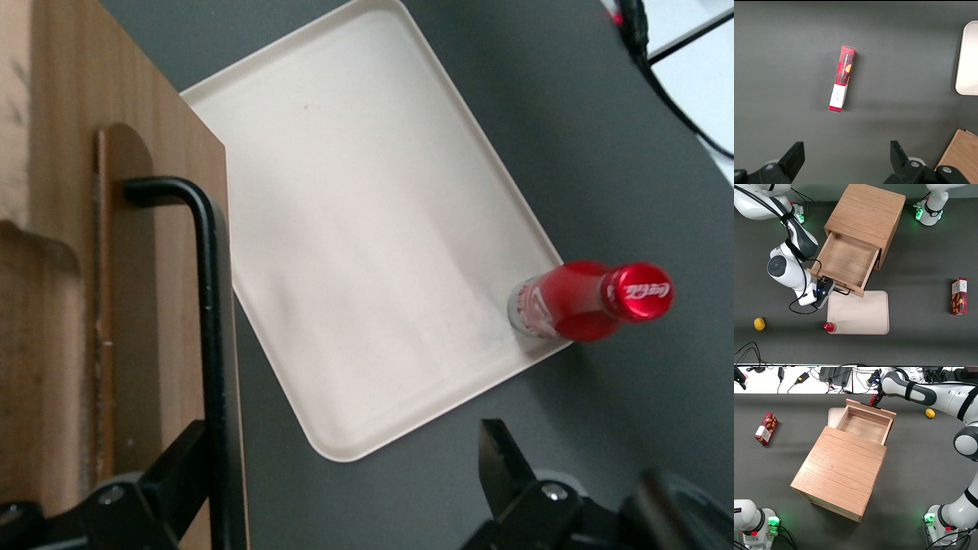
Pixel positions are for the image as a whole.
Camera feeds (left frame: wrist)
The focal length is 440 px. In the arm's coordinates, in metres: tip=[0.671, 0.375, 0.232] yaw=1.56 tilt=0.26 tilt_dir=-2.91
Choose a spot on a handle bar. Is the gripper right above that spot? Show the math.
Handle bar: pixel (212, 344)
Where the gripper would land: (381, 368)
Gap right in the image: about -0.037 m
Gap up in the image: about 0.031 m
Image right, in the arm's axes = (cos(yaw), sin(yaw)) = (cos(1.56), sin(1.56)) = (0.011, 1.000)
Image up, in the arm's axes = (-sin(yaw), cos(yaw)) = (-1.000, 0.011)
Move = gap right * image right + gap up * image up = -0.037 * (0.011, 1.000) + 0.031 * (-1.000, 0.011) = (-0.031, -0.037) m
Goal = tip + move = (0.671, 0.375) + (-0.031, -0.037) = (0.640, 0.338) m
Length of the move = sqrt((-0.031)^2 + (-0.037)^2) = 0.048 m
Lined up (within 0.02 m)? 0.048 >= 0.02, so no
